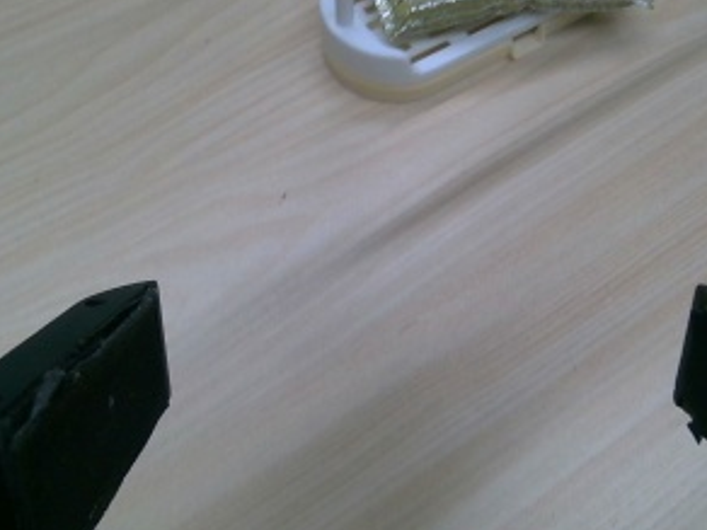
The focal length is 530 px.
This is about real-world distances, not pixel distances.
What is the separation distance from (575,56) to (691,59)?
0.056 meters

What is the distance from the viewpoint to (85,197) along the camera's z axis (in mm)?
222

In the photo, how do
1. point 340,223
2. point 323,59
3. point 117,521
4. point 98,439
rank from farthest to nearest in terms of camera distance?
point 323,59, point 340,223, point 117,521, point 98,439

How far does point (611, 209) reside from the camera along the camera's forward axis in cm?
21.4

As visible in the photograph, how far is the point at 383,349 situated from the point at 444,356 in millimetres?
22

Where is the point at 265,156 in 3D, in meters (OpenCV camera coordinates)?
(-0.038, -0.047, 0.228)

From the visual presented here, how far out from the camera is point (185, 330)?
7.84 inches

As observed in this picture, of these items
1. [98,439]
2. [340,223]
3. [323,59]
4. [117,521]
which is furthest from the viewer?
[323,59]

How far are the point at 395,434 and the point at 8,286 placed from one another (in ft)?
0.523

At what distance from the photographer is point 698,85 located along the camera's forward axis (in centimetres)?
23.7

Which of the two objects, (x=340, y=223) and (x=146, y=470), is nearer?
(x=146, y=470)

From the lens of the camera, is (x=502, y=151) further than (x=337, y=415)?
Yes

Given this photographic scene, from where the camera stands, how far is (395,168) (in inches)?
8.80

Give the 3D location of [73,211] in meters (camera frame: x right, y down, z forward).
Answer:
(-0.115, -0.022, 0.220)

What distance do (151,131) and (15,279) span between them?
0.267ft

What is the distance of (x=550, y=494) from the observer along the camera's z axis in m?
0.173

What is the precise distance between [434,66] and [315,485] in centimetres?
17.2

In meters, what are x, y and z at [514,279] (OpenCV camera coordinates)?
(0.063, 0.006, 0.203)

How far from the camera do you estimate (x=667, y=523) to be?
0.168 metres

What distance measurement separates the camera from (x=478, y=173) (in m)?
0.222

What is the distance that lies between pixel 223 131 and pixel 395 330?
0.116 m

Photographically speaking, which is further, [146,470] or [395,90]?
[395,90]

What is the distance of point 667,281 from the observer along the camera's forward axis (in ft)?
0.659
